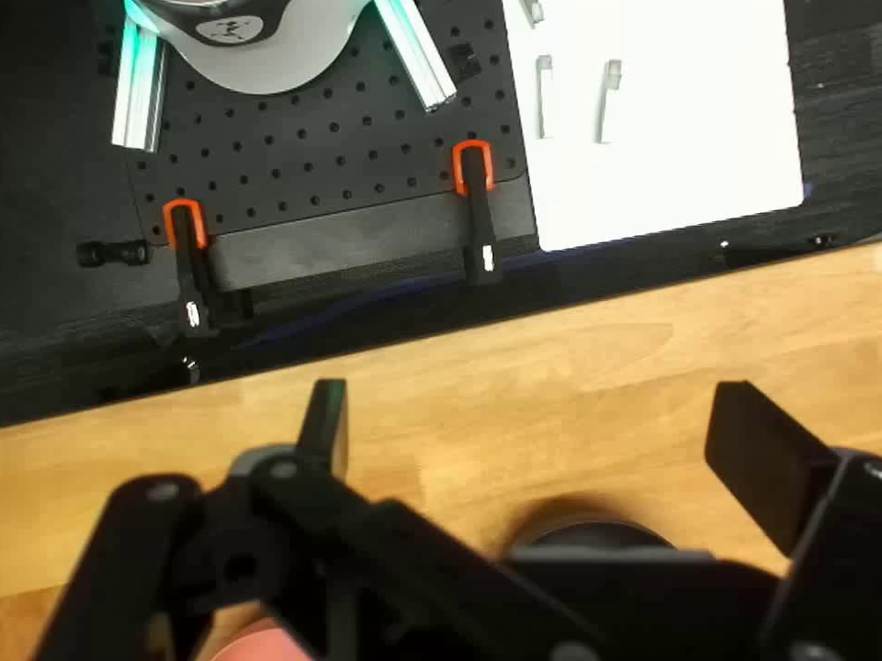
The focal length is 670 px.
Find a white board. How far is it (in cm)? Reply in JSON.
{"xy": [667, 119], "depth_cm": 52.4}
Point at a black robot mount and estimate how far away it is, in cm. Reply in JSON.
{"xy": [327, 155], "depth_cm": 53.6}
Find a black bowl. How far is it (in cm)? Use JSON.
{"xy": [593, 534], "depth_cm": 54.4}
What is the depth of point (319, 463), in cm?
12.1
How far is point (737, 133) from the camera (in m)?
0.522
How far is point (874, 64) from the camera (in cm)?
132.3
